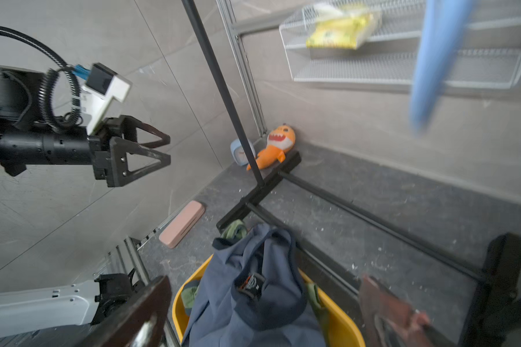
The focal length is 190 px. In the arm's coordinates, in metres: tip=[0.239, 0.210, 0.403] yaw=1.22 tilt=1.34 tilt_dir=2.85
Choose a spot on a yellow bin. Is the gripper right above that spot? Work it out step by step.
Yellow bin: pixel (344, 334)
Going straight down, the gripper lands: below the picture
Offset right in the picture ≈ 0.053 m
Offset up in the picture ≈ 0.054 m
Picture right, in the arm's axes = (cos(yaw), sin(yaw)) = (cos(1.22), sin(1.22)) = (0.344, 0.939)
Picture up, in the arm's axes = (-sin(yaw), cos(yaw)) = (-0.939, 0.344)
Move = offset right × picture right + offset up × picture up = 0.053 × (0.344, 0.939) + 0.054 × (-0.939, 0.344) = (-0.032, 0.068) m
Target = tip + move = (0.239, 0.210) + (-0.032, 0.068) = (0.207, 0.278) m
Distance to move = √((-0.032)² + 0.068²) = 0.075 m
Lined up (within 0.02 m)? 0.075 ≥ 0.02, so no
